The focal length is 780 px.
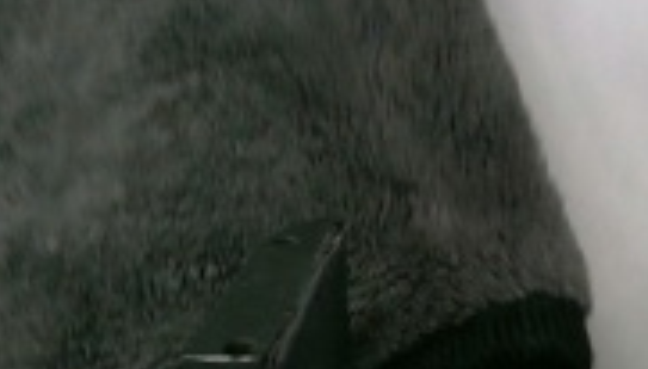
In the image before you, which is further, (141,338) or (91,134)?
(91,134)

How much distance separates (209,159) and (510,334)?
0.070m

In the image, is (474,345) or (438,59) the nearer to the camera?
(474,345)

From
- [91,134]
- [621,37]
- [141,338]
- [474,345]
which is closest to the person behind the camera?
[474,345]

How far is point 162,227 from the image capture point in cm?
13.5

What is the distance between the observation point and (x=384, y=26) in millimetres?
148

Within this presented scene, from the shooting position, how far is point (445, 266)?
100 mm

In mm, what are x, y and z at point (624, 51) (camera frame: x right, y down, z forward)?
(57, -25, 140)

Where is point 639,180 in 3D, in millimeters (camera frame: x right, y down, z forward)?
(53, -1, 125)

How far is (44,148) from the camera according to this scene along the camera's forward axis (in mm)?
174

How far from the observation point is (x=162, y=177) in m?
0.144

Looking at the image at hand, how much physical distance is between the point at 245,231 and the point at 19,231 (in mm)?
52

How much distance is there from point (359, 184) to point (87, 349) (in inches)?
1.87

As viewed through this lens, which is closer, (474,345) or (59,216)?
(474,345)

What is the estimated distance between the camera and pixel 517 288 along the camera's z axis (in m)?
0.094

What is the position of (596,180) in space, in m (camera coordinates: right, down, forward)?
(0.047, -0.001, 0.129)

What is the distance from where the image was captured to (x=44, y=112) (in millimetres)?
181

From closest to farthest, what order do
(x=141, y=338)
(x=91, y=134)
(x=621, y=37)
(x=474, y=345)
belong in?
(x=474, y=345)
(x=141, y=338)
(x=621, y=37)
(x=91, y=134)

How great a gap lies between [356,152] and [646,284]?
5.1cm

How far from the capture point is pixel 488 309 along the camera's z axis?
0.093 m

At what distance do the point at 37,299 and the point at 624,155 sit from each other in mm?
101

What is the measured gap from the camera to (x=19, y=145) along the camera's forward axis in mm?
178

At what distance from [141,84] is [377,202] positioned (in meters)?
0.071
